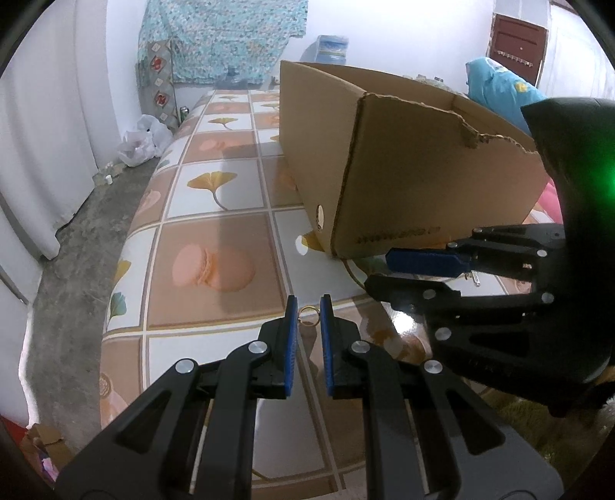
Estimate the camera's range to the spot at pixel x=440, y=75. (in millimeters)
Somewhere near 1745 mm.
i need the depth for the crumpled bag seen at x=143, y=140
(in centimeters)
Approximately 111.6 cm.
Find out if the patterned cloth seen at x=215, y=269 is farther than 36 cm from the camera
no
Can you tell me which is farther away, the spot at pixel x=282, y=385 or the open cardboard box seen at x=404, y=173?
The open cardboard box seen at x=404, y=173 lies farther out.
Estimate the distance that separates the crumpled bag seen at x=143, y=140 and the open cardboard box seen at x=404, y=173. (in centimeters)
Best guess: 160.8 cm.
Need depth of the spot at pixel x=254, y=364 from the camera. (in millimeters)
Looks like 72 mm.
